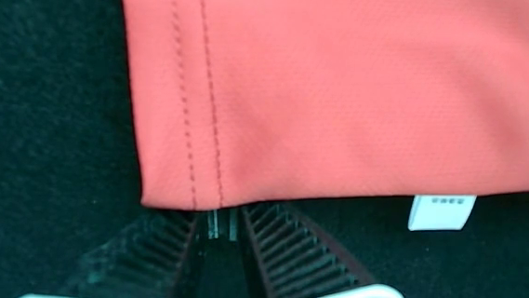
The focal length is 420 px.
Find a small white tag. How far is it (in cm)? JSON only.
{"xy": [434, 212], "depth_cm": 11.5}
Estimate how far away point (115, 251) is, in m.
0.086
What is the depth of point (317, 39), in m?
0.107
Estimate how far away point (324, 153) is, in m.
0.108
